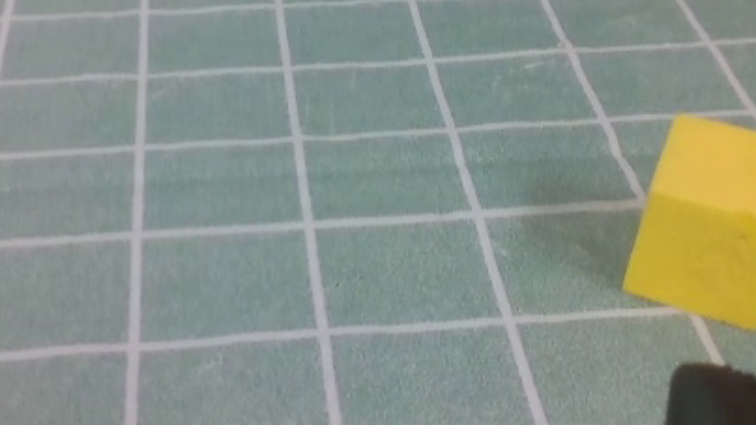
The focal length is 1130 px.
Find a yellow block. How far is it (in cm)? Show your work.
Location: (719, 238)
Endpoints: (694, 313), (747, 129)
Size in pixels = √((747 − 694)² + (313 − 129)²) = 191 px
Actual size ≈ 4.9 cm
Distance = focal length × actual size ÷ size in pixels = 1130 × 4.9 ÷ 191 = 29.0 cm
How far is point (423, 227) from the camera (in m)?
0.321
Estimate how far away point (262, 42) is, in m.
0.394
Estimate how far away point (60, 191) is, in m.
0.336
